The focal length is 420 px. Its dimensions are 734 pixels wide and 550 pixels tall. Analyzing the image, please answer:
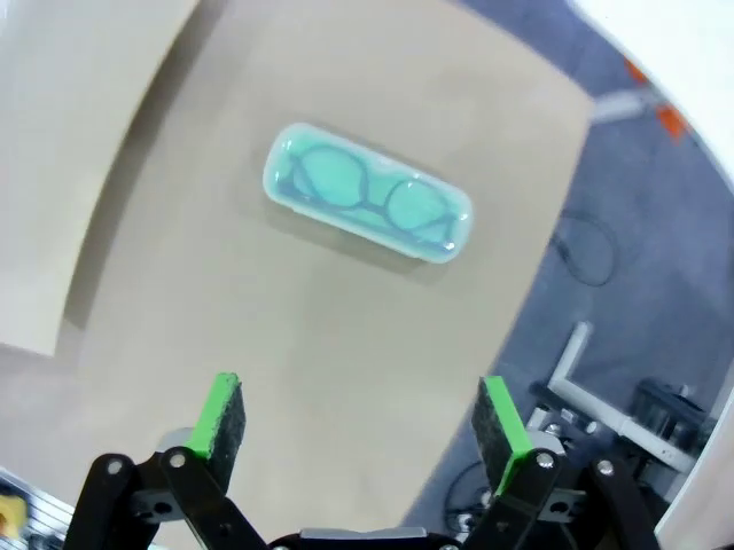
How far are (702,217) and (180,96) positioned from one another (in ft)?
7.70

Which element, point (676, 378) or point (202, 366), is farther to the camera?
point (676, 378)

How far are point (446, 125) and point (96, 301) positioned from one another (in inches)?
12.77

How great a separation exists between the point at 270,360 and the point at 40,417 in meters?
0.24

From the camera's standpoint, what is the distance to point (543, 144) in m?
0.35

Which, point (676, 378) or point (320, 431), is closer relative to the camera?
point (320, 431)

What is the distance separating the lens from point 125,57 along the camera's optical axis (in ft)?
0.72

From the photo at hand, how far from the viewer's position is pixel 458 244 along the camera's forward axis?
1.046 feet

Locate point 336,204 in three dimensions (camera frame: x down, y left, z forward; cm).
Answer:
(-5.7, 2.2, 29.5)

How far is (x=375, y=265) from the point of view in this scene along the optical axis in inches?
13.12

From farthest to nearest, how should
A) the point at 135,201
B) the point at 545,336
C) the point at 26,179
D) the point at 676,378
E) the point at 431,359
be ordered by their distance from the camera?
the point at 676,378 → the point at 545,336 → the point at 431,359 → the point at 135,201 → the point at 26,179

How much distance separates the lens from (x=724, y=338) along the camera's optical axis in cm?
187.0

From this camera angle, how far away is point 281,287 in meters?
0.32

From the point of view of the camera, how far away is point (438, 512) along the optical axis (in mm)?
1515

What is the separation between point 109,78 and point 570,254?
158.9cm

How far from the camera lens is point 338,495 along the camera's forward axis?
36.2 cm

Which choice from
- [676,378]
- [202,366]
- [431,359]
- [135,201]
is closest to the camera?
[135,201]

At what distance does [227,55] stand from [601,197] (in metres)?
1.60

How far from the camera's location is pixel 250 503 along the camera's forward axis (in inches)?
13.55

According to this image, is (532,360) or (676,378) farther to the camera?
(676,378)

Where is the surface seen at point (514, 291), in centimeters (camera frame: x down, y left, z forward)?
(0.8, -13.4, 36.5)

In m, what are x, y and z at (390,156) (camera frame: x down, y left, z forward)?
(-0.102, -0.018, 0.323)

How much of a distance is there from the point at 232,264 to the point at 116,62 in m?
0.18
